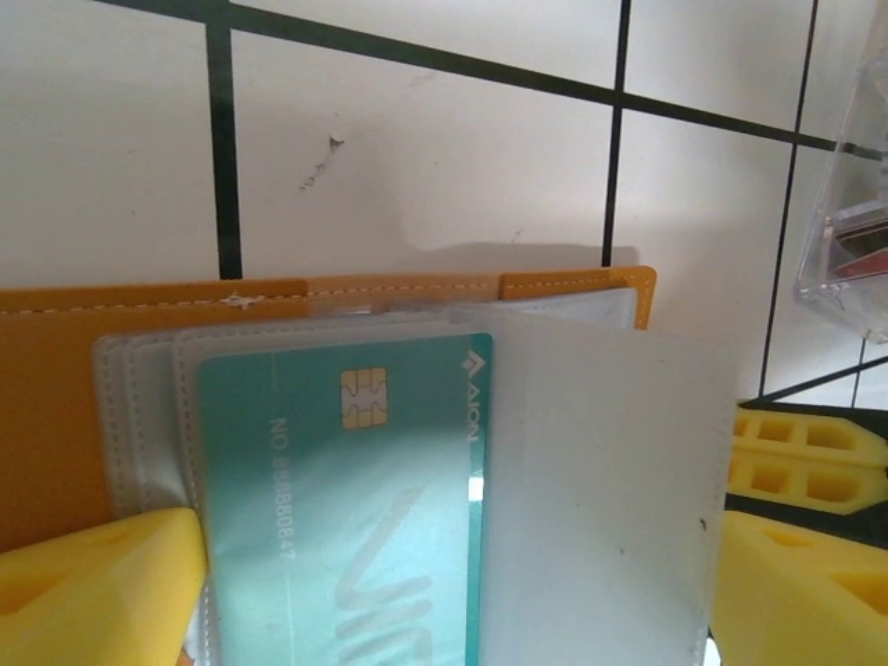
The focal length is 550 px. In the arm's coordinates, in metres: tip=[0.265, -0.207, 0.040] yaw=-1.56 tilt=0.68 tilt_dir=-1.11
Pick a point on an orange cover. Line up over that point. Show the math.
Orange cover: at (50, 403)
Where the gripper would land: (405, 504)
Offset right in the image ~ -0.054 m
Offset up in the image ~ 0.026 m
Image right, in the arm's axes = (cos(yaw), sin(yaw)) = (cos(-1.56), sin(-1.56)) = (0.011, -1.000)
Image up, in the arm's axes = (-sin(yaw), cos(yaw)) = (1.000, 0.011)
Move = offset right * image right + offset up * image up = -0.054 * (0.011, -1.000) + 0.026 * (1.000, 0.011) = (0.025, 0.054) m
Target = tip + move = (0.265, -0.207) + (0.025, 0.054) = (0.290, -0.153) m
Length of the move = sqrt(0.025**2 + 0.054**2) = 0.060 m
Already lined up (within 0.02 m)? 0.060 >= 0.02, so no
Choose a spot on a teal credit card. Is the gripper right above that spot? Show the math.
Teal credit card: at (347, 500)
Where the gripper would land: (405, 504)
Offset right in the image ~ -0.012 m
Offset up in the image ~ 0.003 m
Image right, in the arm's axes = (cos(yaw), sin(yaw)) = (cos(-1.56), sin(-1.56)) = (0.011, -1.000)
Image up, in the arm's axes = (-sin(yaw), cos(yaw)) = (1.000, 0.011)
Move = offset right * image right + offset up * image up = -0.012 * (0.011, -1.000) + 0.003 * (1.000, 0.011) = (0.003, 0.012) m
Target = tip + move = (0.265, -0.207) + (0.003, 0.012) = (0.268, -0.195) m
Length of the move = sqrt(0.003**2 + 0.012**2) = 0.012 m
Lined up (within 0.02 m)? 0.012 < 0.02, so yes
